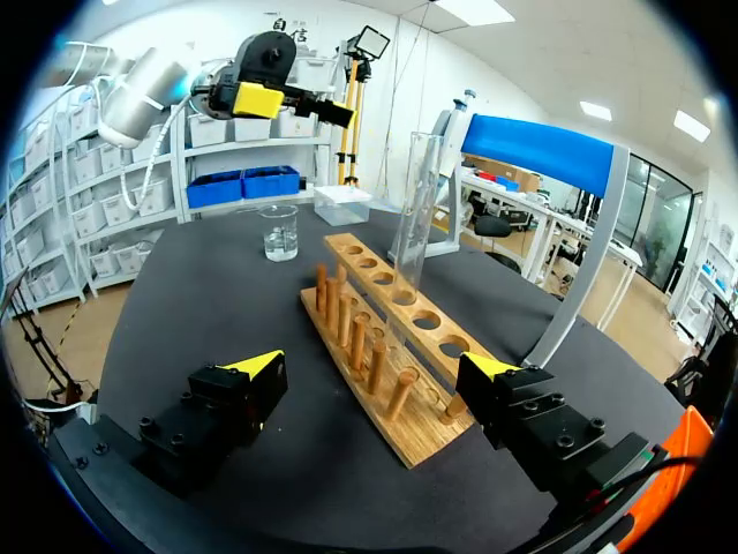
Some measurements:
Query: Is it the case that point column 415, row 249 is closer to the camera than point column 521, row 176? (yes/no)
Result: yes
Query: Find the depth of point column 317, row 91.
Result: 140.4cm
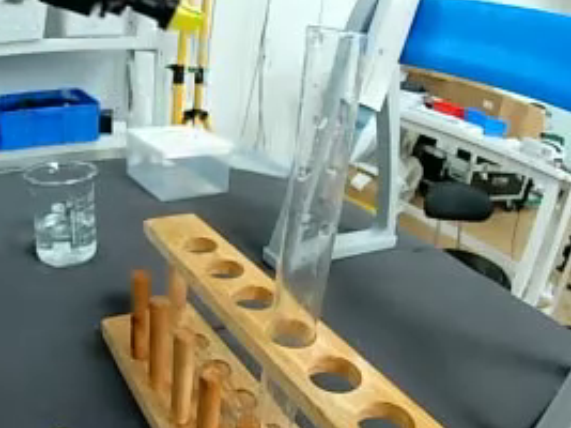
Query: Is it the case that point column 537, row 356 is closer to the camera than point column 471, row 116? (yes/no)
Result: yes
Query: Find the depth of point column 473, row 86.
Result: 302.1cm
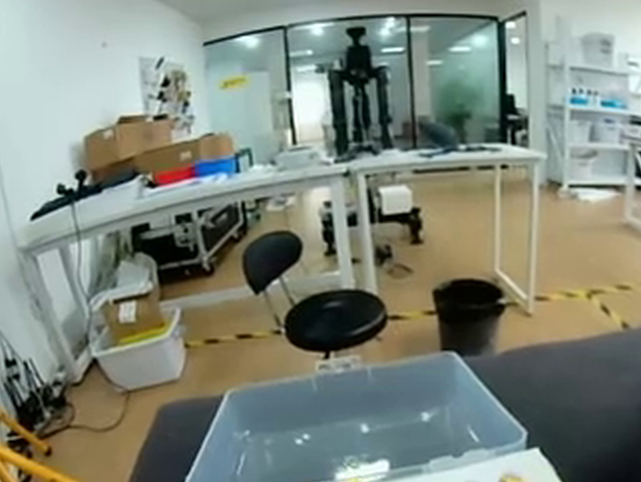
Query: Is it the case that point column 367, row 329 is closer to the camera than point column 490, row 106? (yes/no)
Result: yes
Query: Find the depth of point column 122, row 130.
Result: 257.3cm
